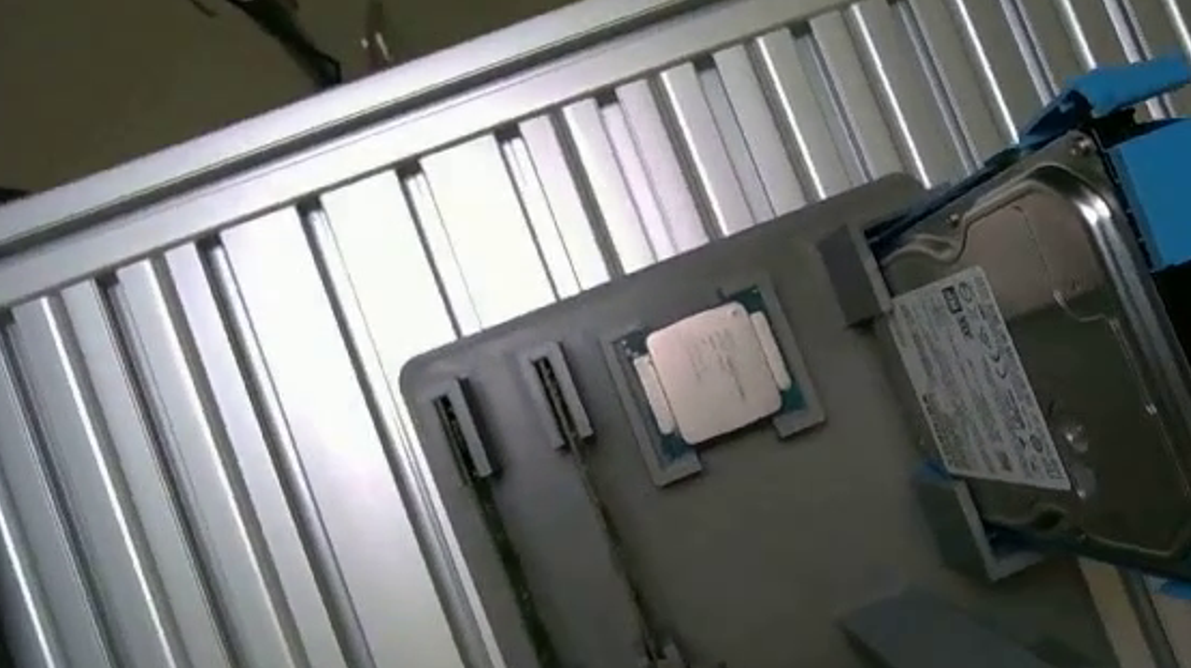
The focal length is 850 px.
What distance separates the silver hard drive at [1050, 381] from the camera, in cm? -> 20 cm
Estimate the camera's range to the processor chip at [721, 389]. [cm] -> 30 cm
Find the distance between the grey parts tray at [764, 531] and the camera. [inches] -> 12 in
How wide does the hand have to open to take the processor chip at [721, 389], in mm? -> 39 mm
